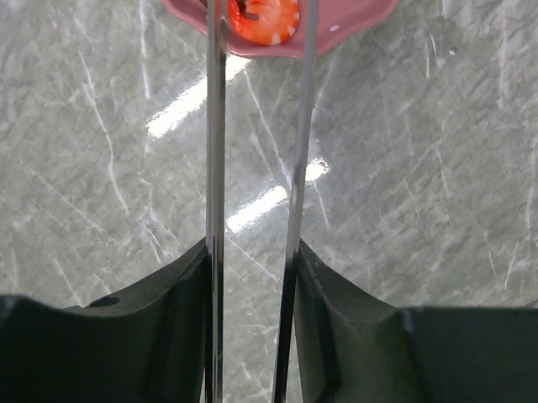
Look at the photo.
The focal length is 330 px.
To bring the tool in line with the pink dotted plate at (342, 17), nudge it right.
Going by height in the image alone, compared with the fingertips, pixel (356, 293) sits lower.
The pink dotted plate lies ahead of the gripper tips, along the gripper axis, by 15.6 centimetres.
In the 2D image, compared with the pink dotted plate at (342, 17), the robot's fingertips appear lower.
